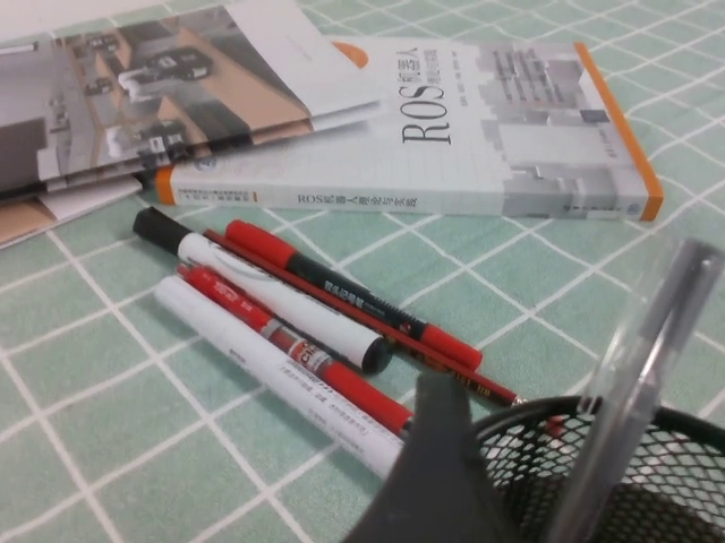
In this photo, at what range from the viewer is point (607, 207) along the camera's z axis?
1.166ft

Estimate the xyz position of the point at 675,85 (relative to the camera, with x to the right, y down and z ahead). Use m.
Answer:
(0.221, -0.134, 0.478)

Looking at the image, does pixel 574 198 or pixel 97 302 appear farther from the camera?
pixel 574 198

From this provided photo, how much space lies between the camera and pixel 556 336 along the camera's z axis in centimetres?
30.0

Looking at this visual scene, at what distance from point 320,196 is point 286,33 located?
16.8 centimetres

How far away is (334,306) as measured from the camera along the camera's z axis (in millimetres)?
303

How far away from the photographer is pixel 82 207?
0.357m

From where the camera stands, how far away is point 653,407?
14.0 cm

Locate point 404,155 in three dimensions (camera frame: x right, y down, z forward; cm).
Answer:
(2.7, -6.8, 37.7)

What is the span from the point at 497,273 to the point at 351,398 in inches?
4.30

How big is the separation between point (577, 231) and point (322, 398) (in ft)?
0.570

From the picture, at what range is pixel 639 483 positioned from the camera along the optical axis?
5.99 inches

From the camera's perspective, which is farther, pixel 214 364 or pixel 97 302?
pixel 97 302

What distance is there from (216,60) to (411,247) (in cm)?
19.8

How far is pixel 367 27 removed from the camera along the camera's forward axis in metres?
0.550

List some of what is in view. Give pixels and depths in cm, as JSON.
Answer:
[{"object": "pen", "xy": [634, 385], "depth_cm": 13.9}]

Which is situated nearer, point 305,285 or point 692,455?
point 692,455

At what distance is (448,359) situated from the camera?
279 mm
